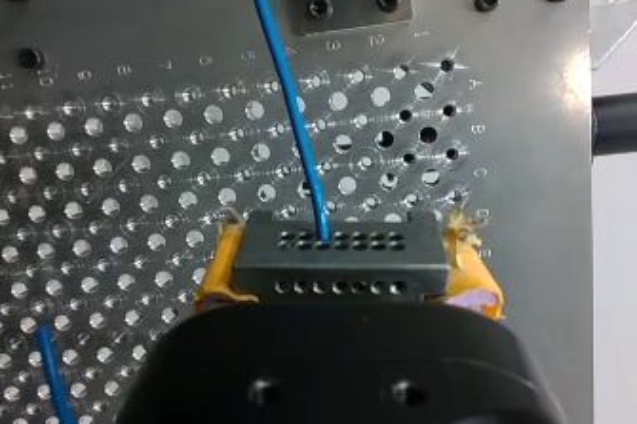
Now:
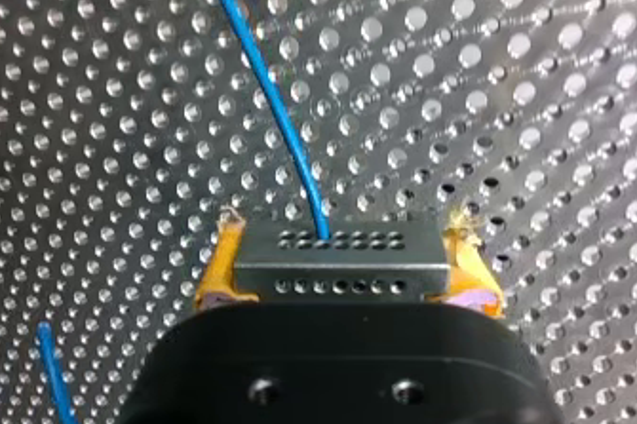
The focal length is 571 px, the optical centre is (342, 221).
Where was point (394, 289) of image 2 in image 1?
moved
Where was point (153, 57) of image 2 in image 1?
out of view
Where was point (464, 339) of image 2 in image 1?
on the gripper
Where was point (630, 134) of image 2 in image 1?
out of view
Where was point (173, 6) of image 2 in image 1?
out of view
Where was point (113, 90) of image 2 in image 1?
out of view
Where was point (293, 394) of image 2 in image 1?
on the gripper
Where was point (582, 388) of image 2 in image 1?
out of view
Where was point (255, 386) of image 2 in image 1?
on the gripper
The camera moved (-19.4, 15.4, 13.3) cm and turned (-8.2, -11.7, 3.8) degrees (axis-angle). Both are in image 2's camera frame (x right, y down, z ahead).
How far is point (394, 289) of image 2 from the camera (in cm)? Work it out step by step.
Match in image 1: it moved, so can't triangulate
Depth by eye ~ 11.1 cm
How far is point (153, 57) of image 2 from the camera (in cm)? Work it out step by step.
Match in image 1: out of view, so can't triangulate
Depth by eye ~ 28.9 cm
